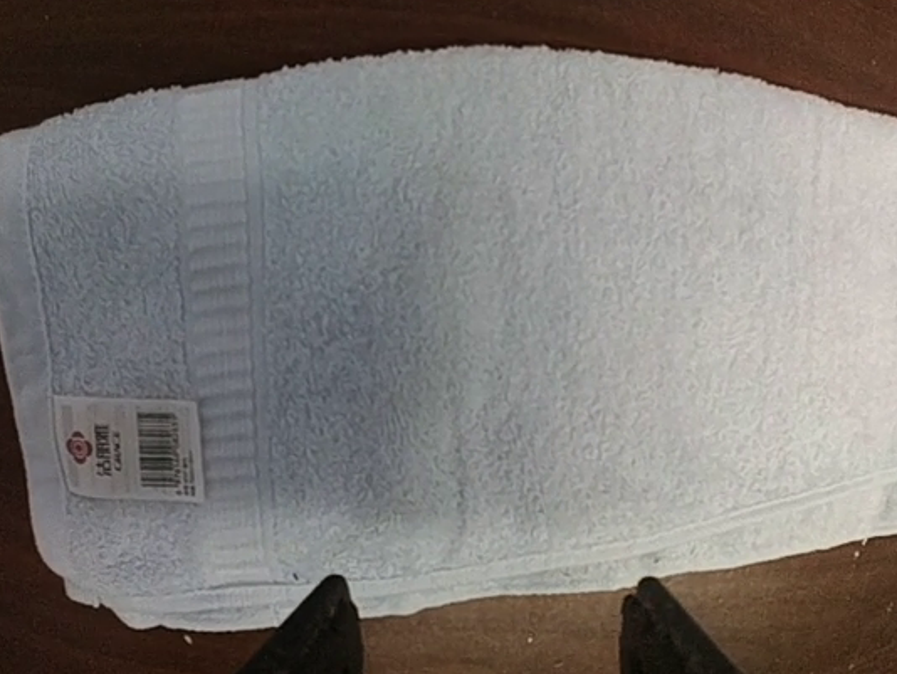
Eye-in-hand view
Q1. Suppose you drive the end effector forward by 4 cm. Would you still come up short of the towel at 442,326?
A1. Yes

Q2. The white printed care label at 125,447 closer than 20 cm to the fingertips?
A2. Yes

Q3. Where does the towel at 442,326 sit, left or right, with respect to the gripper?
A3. Left

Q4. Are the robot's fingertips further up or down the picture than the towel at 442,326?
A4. Down

